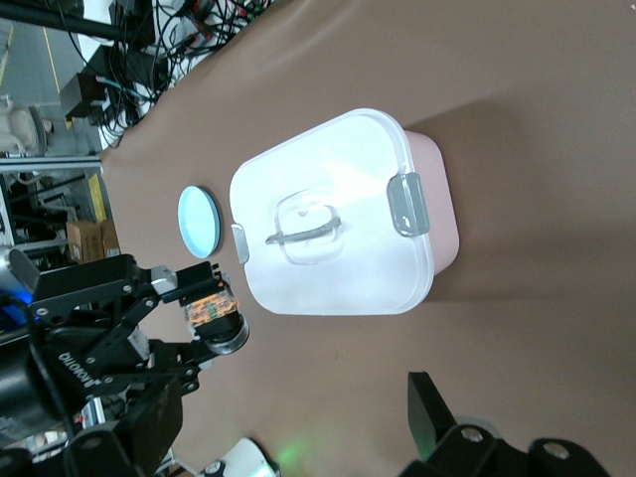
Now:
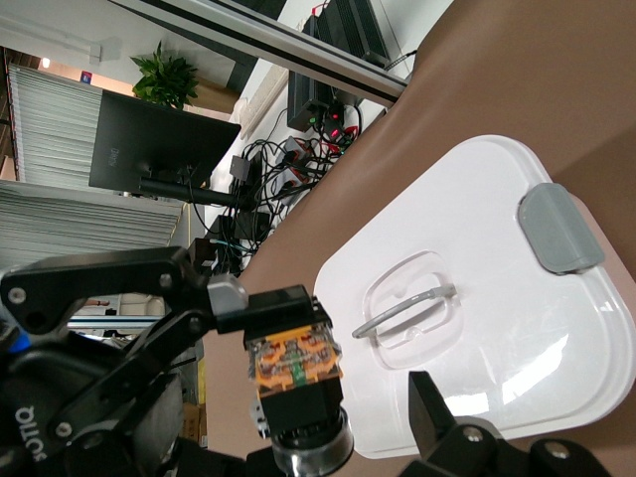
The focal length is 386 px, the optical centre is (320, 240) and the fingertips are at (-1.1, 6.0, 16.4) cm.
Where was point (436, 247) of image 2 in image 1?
[330, 189]
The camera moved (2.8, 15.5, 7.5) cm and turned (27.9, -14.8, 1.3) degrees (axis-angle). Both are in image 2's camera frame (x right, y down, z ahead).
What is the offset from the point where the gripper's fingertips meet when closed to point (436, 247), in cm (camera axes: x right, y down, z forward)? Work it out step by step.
In image 1: (330, 189)
Lens distortion: small
Corrected for the turn = (330, 189) rotated by (-27.9, 14.8, -1.3) degrees = (440, 385)
Shift in y = 385 − 247 = 138 px
Pixels from centre = 385 − 240 = 145 px
Depth = (focal length × move down − pixels from centre × move ahead) / shift = (386 × 15.5 − 145 × 7.5) / 138 = (5983 − 1087.5) / 138 = 4895.5 / 138 = 35.5 cm
Right of the camera = (x − centre x) × depth / focal length = (436 − 320) × 35.5 / 386 = 10.7 cm
Down from the camera = (y − centre y) × depth / focal length = (247 − 240) × 35.5 / 386 = 0.6 cm
From the fingertips = (right, down, depth) − fingertips = (10.7, 0.6, 35.5) − (-1.1, 6.0, 16.4) = (11.8, -5.4, 19.1) cm
Between the fingers? no
